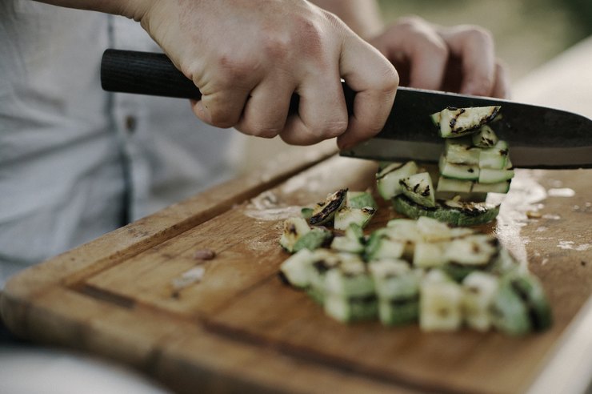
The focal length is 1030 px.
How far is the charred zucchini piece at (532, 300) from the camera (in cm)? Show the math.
Endpoints: (520, 273), (548, 328)
Physical size ≈ 2.5 cm
Apparent size = √((548 − 520)² + (328 − 273)²) = 62 px
Depth = focal length × physical size ÷ apparent size = 1030 × 2.5 ÷ 62 = 41.5 cm
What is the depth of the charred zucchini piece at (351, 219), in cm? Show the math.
Endpoints: (333, 218), (373, 215)
Physical size ≈ 1.9 cm
Apparent size = √((373 − 333)² + (218 − 215)²) = 40 px
Depth = focal length × physical size ÷ apparent size = 1030 × 1.9 ÷ 40 = 48.9 cm
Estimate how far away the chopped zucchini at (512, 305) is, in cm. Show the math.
Endpoints: (502, 280), (517, 336)
Physical size ≈ 2.3 cm
Apparent size = √((517 − 502)² + (336 − 280)²) = 58 px
Depth = focal length × physical size ÷ apparent size = 1030 × 2.3 ÷ 58 = 40.8 cm
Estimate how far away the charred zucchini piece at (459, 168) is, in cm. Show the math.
Endpoints: (438, 164), (478, 176)
Physical size ≈ 2.1 cm
Apparent size = √((478 − 438)² + (176 − 164)²) = 42 px
Depth = focal length × physical size ÷ apparent size = 1030 × 2.1 ÷ 42 = 51.5 cm
